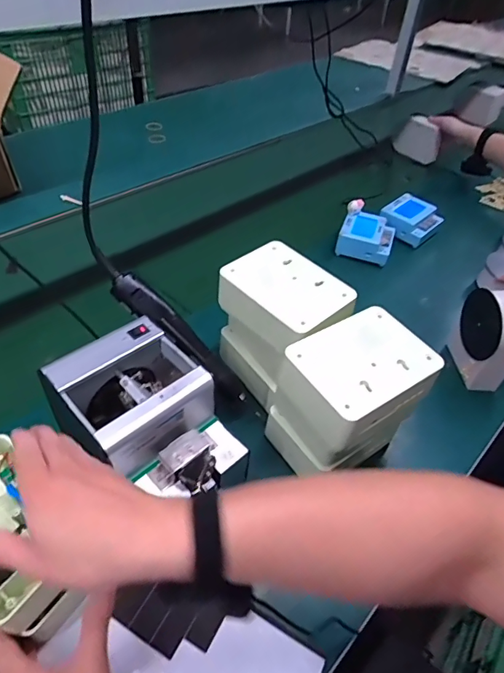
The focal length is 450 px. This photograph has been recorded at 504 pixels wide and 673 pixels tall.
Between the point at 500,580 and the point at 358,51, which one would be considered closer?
the point at 500,580

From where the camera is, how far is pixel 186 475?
0.42 m

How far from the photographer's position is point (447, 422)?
0.64 metres

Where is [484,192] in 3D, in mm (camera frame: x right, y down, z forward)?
(568, -352, 1099)

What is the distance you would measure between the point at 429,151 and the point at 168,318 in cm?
99.5

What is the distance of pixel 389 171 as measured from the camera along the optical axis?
121.2 centimetres

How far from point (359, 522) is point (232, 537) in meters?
0.09

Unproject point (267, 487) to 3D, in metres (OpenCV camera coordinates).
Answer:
(0.011, 0.107, 0.317)

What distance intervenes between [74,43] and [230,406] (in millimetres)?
1767

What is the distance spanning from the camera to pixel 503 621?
0.917 feet

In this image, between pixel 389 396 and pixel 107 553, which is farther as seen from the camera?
pixel 389 396

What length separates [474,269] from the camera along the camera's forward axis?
0.85 m

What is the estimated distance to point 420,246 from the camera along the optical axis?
89.2cm

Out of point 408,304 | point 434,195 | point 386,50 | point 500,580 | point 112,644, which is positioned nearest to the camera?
point 500,580

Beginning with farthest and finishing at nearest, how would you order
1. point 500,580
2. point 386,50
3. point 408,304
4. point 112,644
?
point 386,50 > point 408,304 > point 112,644 > point 500,580

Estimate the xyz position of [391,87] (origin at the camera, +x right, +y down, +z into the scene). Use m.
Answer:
(0.500, -0.893, 1.611)

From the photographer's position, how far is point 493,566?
281 mm

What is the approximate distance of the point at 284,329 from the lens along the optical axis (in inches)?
19.06

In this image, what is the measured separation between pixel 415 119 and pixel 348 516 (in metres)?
1.21

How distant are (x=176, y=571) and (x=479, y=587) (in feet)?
0.63

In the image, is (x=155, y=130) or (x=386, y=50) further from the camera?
(x=386, y=50)

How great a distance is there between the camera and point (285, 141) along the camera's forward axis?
1175 millimetres

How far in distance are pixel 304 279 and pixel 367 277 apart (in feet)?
1.30
